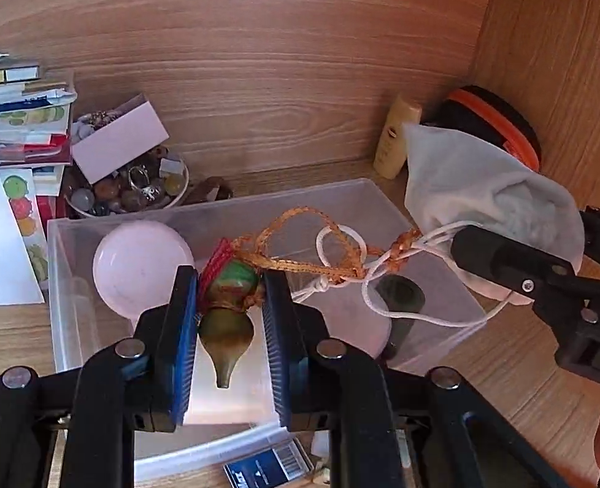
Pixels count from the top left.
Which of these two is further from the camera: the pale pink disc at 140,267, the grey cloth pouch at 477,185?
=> The pale pink disc
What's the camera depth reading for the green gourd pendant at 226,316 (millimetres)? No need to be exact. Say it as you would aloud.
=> One hundred seven millimetres
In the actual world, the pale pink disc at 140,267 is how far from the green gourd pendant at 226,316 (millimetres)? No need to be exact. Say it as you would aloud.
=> One hundred nineteen millimetres
